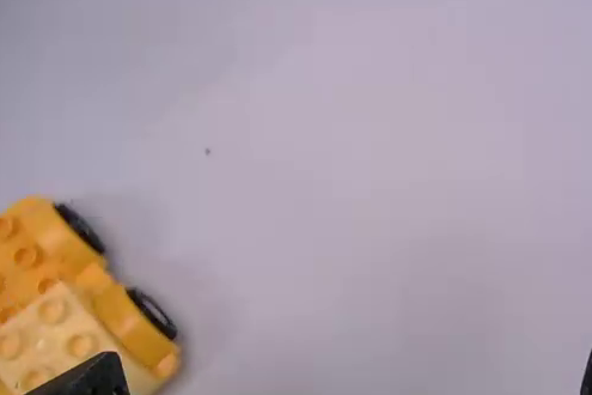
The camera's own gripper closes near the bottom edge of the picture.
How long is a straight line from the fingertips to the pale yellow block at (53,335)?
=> From the fingertips, the distance to the pale yellow block at (53,335) comes to 5 inches.
